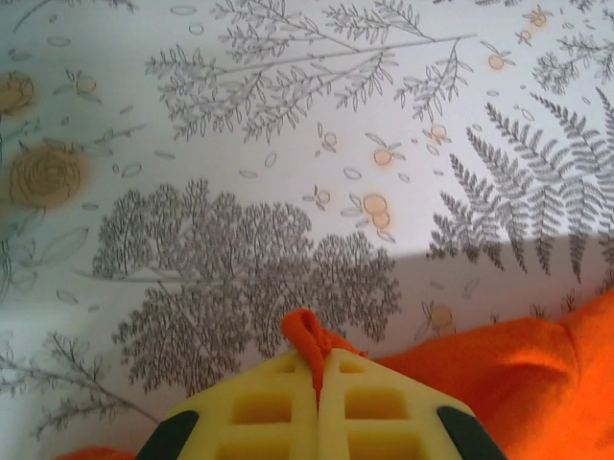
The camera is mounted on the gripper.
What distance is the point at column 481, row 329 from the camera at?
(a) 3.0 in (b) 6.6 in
(b) 6.6 in
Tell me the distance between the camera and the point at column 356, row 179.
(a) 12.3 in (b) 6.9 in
(b) 6.9 in
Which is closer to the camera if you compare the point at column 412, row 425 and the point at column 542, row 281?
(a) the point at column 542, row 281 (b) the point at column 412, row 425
(b) the point at column 412, row 425
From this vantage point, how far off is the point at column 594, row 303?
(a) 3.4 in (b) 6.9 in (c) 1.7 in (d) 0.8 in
(b) 6.9 in
